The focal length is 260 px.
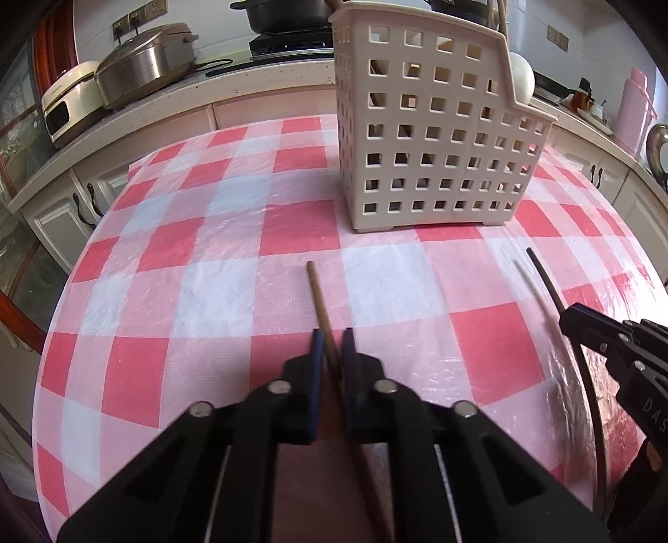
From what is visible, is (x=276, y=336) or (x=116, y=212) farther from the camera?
(x=116, y=212)

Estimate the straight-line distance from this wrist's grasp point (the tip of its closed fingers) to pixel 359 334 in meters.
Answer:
0.015

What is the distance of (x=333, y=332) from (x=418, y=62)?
0.148m

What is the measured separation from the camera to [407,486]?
41 mm

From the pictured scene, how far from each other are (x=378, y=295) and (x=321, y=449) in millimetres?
91

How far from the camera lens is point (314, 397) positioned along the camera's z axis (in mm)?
79

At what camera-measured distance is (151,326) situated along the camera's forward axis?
0.139m

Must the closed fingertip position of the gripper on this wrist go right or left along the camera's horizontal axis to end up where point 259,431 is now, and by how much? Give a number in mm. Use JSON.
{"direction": "left", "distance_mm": 20}

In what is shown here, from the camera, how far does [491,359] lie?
12.0 cm

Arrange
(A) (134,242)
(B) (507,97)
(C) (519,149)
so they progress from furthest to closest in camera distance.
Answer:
(A) (134,242) > (C) (519,149) > (B) (507,97)

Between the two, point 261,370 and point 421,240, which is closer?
point 261,370

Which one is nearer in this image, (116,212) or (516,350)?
(516,350)

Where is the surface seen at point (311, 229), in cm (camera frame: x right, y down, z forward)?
(-1.6, -3.4, 18.7)

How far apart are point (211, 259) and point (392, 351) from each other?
5.38 inches

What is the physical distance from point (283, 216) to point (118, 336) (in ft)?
0.520

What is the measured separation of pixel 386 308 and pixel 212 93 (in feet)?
1.279

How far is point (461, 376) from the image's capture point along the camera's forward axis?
116 millimetres

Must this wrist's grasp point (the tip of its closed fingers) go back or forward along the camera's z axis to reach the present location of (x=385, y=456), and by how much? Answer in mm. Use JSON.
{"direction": "back", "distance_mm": 36}

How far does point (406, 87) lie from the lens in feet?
0.328

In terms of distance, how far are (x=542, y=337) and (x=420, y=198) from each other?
126 millimetres

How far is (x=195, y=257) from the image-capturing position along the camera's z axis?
0.573 ft

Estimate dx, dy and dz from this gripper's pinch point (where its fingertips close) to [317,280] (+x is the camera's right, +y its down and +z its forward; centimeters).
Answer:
(-0.9, -3.1, 2.6)

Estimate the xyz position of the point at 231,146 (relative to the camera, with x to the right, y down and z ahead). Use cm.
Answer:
(-13.8, -17.4, 30.1)

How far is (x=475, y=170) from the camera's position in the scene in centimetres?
14.1

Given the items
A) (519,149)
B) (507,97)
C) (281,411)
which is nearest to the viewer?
(281,411)

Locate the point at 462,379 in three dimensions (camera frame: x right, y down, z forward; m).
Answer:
(0.068, 0.055, 0.116)

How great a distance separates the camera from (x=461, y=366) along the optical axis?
12.0 cm
